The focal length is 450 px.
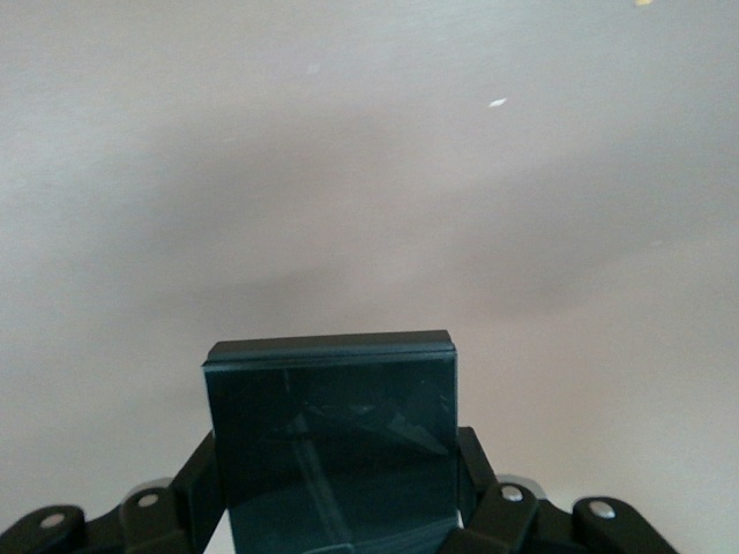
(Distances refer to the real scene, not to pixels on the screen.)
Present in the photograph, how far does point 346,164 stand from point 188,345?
6.09 inches

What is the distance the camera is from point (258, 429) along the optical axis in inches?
5.06

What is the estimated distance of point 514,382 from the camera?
12.41 inches

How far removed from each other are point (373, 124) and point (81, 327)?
21.9 cm

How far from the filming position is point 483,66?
230 millimetres

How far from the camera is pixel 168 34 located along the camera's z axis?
0.709 feet

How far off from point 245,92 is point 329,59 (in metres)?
0.05

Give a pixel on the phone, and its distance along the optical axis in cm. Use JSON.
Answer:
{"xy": [331, 443], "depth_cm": 13.0}

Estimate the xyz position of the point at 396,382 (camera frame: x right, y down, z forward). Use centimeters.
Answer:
(0.7, 2.9, 12.6)

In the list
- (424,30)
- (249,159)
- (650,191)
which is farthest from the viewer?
(650,191)

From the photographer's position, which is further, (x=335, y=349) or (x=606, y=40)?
(x=606, y=40)

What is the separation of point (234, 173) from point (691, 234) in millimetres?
278

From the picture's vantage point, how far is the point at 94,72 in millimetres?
221

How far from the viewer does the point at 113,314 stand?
27.5cm

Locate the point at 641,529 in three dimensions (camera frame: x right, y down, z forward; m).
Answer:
(0.057, 0.053, 0.093)

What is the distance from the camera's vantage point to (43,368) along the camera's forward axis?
0.944 ft

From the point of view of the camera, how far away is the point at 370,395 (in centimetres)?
12.7

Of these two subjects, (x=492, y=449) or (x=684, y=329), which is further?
(x=492, y=449)
